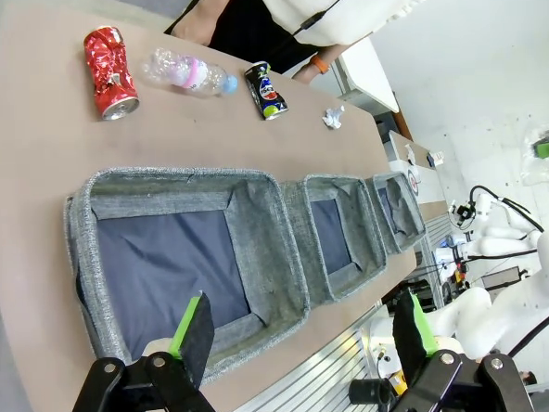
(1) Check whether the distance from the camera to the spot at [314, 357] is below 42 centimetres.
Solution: no
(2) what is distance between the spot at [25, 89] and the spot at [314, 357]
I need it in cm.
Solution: approximately 81.2 centimetres
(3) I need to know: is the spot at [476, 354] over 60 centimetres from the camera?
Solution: yes
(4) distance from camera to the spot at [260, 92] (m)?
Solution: approximately 0.635 metres
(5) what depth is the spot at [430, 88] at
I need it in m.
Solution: approximately 3.548 metres
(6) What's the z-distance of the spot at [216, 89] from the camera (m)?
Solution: approximately 0.538 metres
